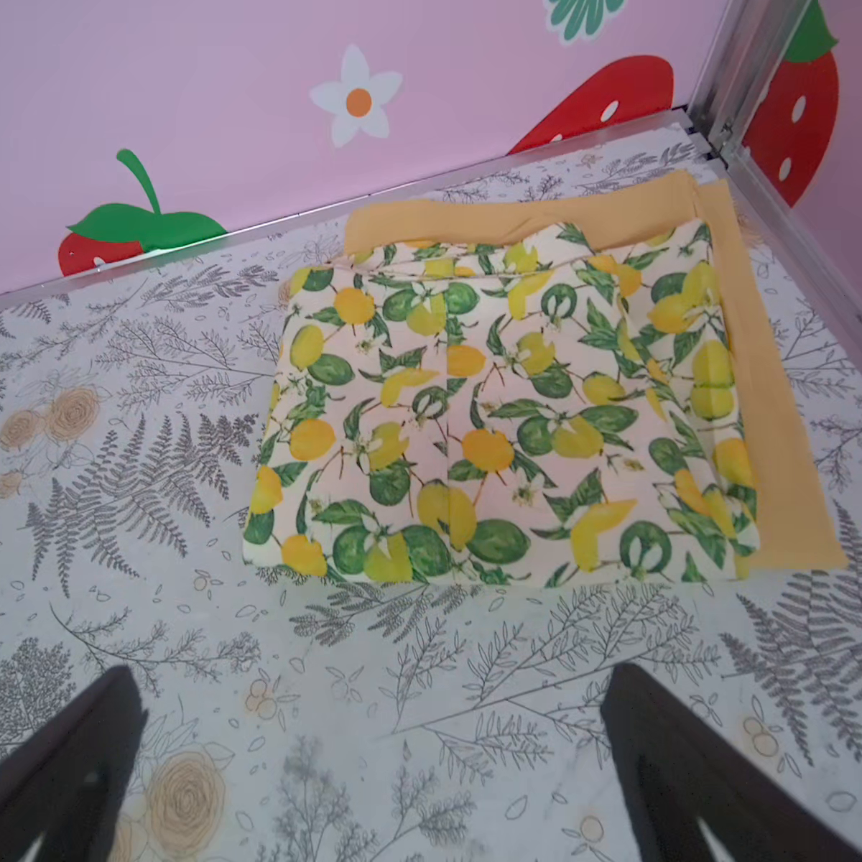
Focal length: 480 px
Which direction, left or right, would the yellow skirt near column 785, row 446 need to go to end up on the other side of the lemon skirt near column 505, row 418 as seen by the camera?
Left.

Which side of the lemon skirt near column 505, row 418, right or left in the camera view, faces away from the yellow skirt near column 785, row 446?
Left.

